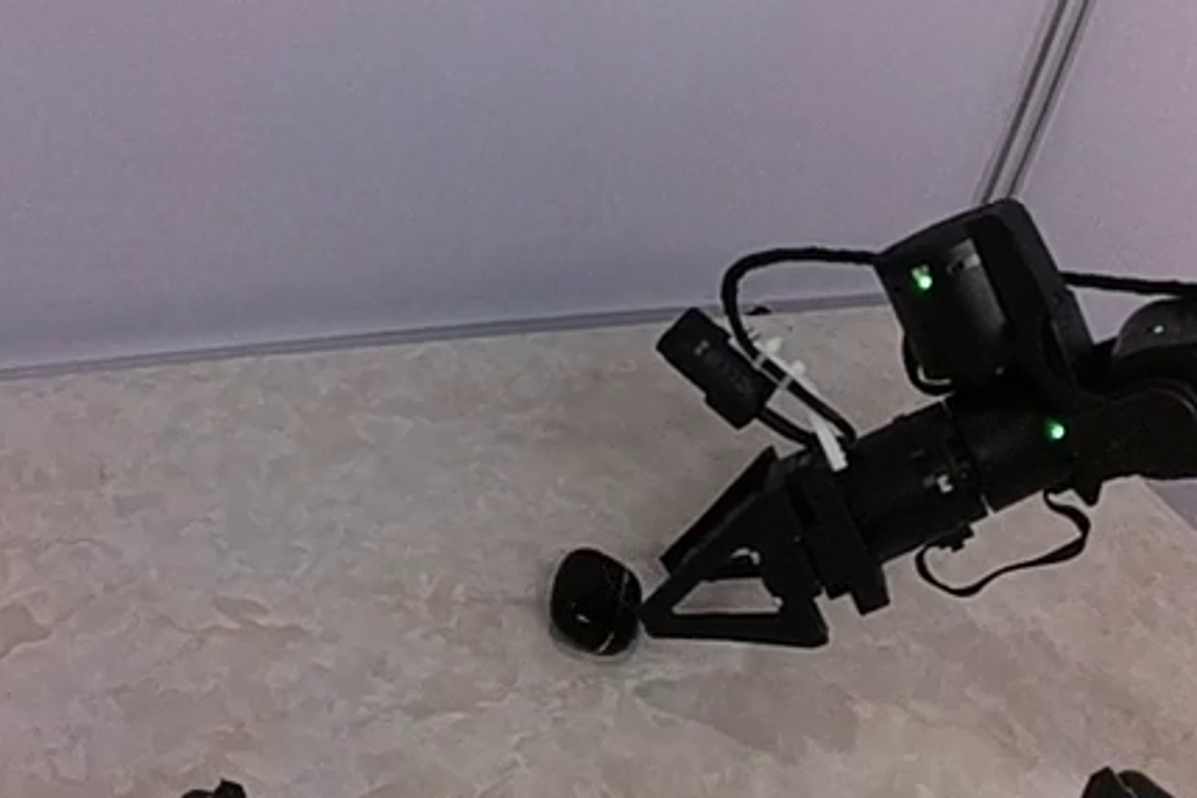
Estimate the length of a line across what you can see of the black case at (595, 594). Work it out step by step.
Actual size ≈ 5.1 cm
Opposite edges: (595, 551), (595, 654)
Size in the image = 654 − 551 = 103 px
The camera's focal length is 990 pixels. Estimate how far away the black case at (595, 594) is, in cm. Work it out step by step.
Depth = focal length × actual size / size in the image = 990 × 5.1 / 103 = 49.0 cm
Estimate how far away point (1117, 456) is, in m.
0.367
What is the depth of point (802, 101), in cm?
73.9
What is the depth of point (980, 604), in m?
0.558
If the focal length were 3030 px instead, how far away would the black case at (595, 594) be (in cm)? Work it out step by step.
Depth = focal length × actual size / size in the image = 3030 × 5.1 / 103 = 150.0 cm
